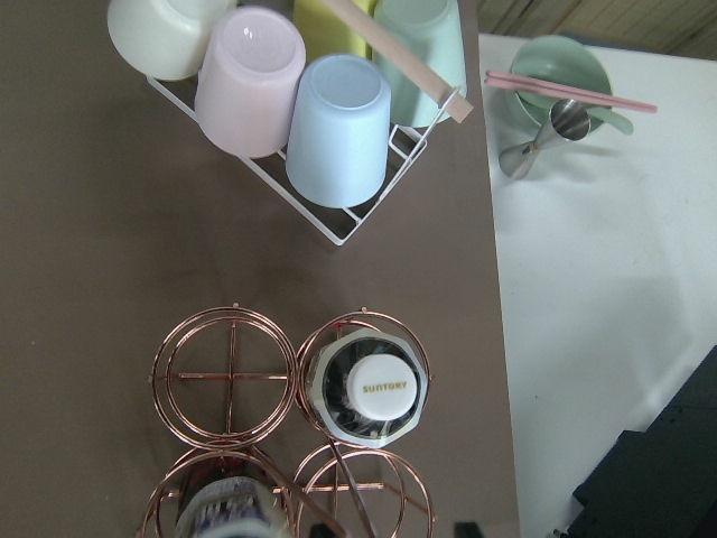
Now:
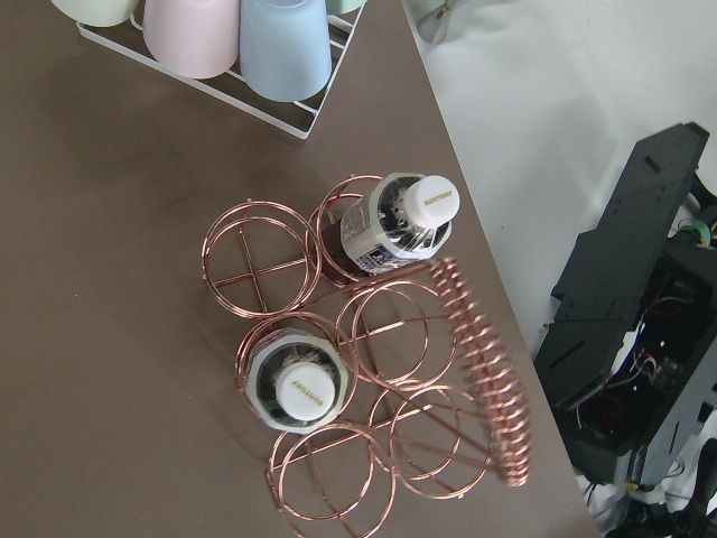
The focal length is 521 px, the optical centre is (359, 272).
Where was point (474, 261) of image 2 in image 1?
[486, 432]
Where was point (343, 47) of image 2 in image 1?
[405, 159]
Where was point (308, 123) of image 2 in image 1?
[347, 230]
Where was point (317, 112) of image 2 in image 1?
[360, 221]
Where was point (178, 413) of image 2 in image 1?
[89, 513]
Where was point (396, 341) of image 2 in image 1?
[368, 504]
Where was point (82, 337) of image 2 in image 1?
[19, 391]
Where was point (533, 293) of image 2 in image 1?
[552, 485]
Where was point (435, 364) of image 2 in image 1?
out of view
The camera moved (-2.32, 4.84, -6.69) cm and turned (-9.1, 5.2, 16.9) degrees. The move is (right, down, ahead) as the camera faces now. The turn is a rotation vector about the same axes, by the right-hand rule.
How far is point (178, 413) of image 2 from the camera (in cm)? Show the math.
Same point in image 1: (89, 513)
Lens distortion: small
Without the rotation = (89, 513) rotated by (9.1, -5.2, -16.9) degrees = (118, 499)
Shift in y = 499 − 413 = 86 px
Pixels from centre = 499 − 272 = 227 px
Depth = (focal length × move down − pixels from centre × move ahead) / shift = (521 × 4.84 − 227 × (-6.69)) / 86 = (2521.64 − (-1518.63)) / 86 = 4040.27 / 86 = 47.0 cm
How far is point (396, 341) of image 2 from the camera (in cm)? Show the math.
Same point in image 1: (368, 504)
Lens distortion: small
Without the rotation = (368, 504) rotated by (9.1, -5.2, -16.9) degrees = (374, 406)
Shift in y = 406 − 341 = 65 px
Pixels from centre = 406 − 272 = 134 px
Depth = (focal length × move down − pixels from centre × move ahead) / shift = (521 × 4.84 − 134 × (-6.69)) / 65 = (2521.64 − (-896.46)) / 65 = 3418.1 / 65 = 52.6 cm
